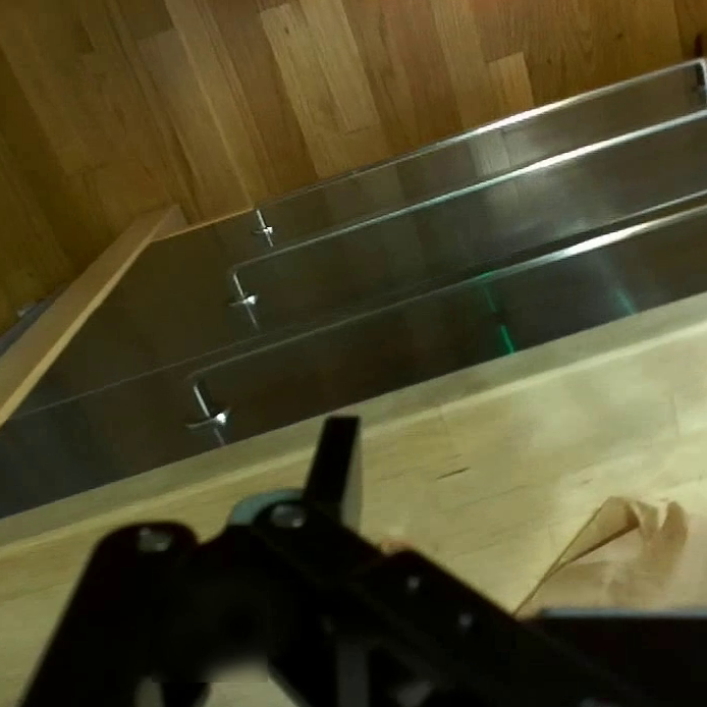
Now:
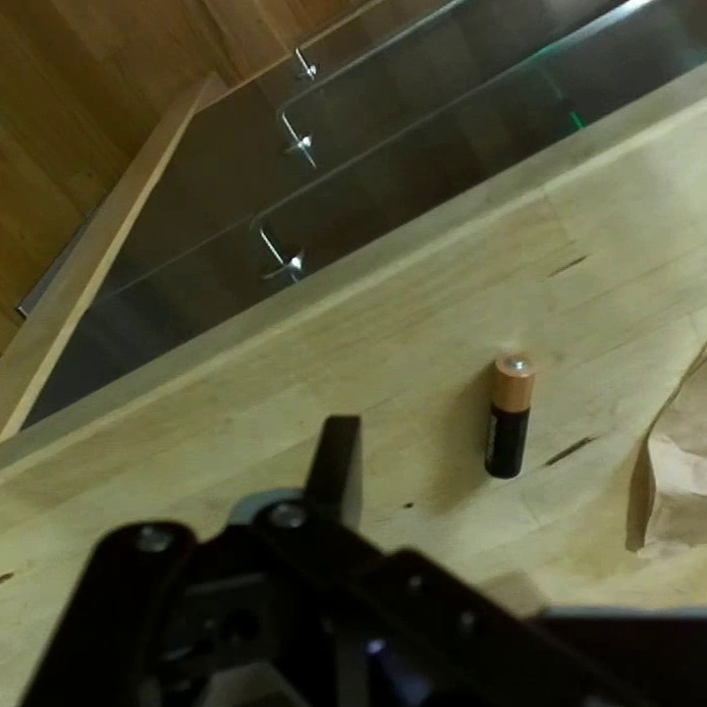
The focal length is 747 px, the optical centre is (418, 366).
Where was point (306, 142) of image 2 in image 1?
[251, 300]
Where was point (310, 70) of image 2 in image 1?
[267, 230]
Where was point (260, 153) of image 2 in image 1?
[207, 299]
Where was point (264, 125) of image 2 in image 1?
[216, 275]
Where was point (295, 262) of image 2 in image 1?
[221, 417]
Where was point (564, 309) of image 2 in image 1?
[446, 508]
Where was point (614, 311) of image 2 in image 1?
[488, 516]
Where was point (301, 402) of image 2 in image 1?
hidden
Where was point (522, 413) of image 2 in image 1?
hidden
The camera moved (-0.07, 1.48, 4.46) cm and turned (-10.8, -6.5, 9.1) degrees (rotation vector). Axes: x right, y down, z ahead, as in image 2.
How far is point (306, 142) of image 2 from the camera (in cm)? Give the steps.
Same point in image 1: (251, 300)
Lens distortion: small
Corrected for the turn = (251, 300) rotated by (10.8, 6.5, -9.1) degrees = (315, 179)
Parallax in y = 179 - 142 = 37 px
Pixels from centre = 179 - 366 = -187 px
Depth = (focal length * move down - pixels from centre * move ahead) / parallax = (747 * 1.48 - (-187) * 4.46) / 37 = (1105.56 - (-834.02)) / 37 = 1939.58 / 37 = 52.4 cm
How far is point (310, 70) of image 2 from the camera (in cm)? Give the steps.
Same point in image 1: (267, 230)
Lens distortion: small
Corrected for the turn = (267, 230) rotated by (10.8, 6.5, -9.1) degrees = (317, 102)
Parallax in y = 102 - 70 = 32 px
Pixels from centre = 102 - 366 = -264 px
Depth = (focal length * move down - pixels from centre * move ahead) / parallax = (747 * 1.48 - (-264) * 4.46) / 32 = (1105.56 - (-1177.44)) / 32 = 2283 / 32 = 71.3 cm
